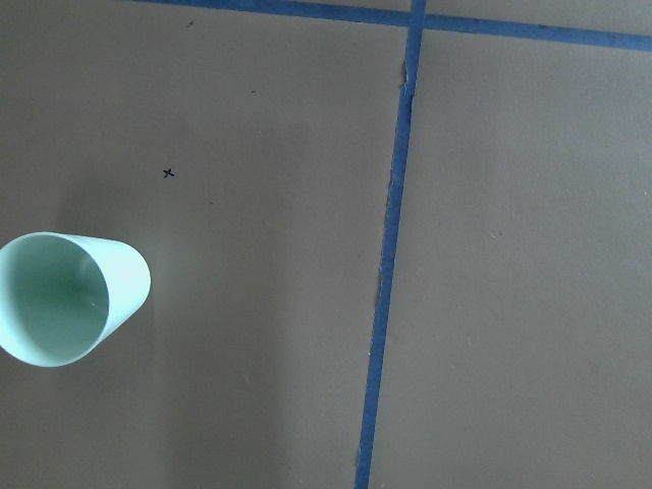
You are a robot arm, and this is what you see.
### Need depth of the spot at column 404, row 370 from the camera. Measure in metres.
0.347 metres

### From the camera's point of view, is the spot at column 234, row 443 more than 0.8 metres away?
no

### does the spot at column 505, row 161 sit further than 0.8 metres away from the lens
no

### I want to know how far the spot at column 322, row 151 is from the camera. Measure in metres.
0.337 metres

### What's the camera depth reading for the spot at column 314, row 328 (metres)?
0.346 metres

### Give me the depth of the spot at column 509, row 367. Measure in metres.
0.345 metres

